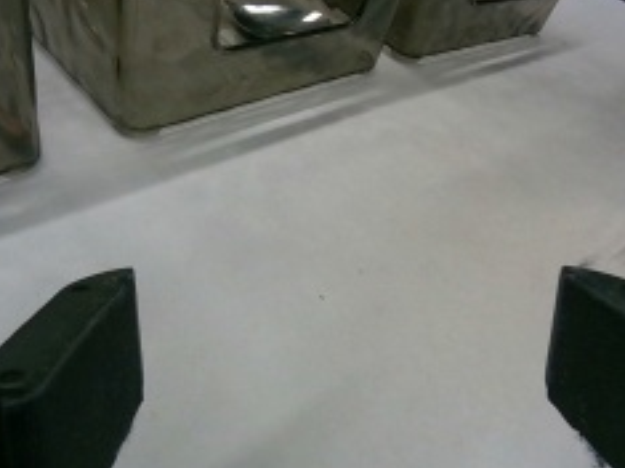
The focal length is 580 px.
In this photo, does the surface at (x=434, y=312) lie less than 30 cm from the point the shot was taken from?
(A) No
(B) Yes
B
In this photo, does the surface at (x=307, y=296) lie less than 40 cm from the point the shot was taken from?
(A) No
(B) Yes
B
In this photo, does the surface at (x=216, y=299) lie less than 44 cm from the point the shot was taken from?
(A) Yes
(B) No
A
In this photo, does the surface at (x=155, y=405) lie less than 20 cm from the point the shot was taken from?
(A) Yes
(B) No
A
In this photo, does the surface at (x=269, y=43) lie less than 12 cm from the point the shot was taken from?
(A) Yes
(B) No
B
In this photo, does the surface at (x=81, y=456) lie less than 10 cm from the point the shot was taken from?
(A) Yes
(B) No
A
